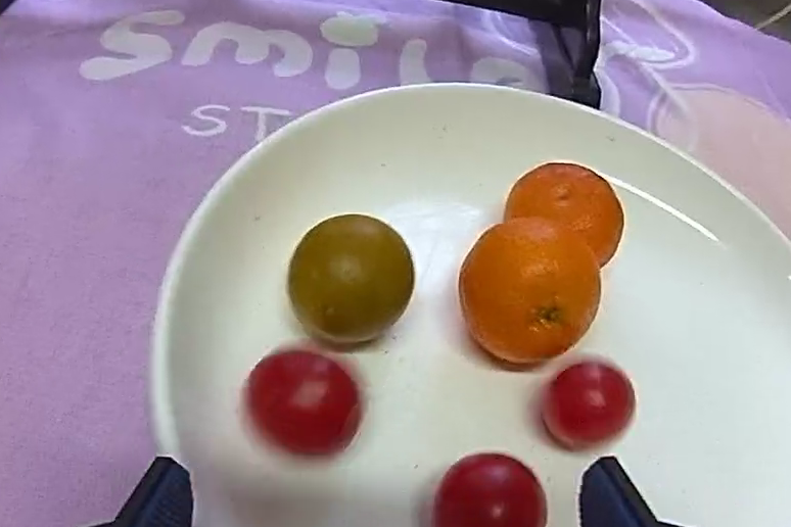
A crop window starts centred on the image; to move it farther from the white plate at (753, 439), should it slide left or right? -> left
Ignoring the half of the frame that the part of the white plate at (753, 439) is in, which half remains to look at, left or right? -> left
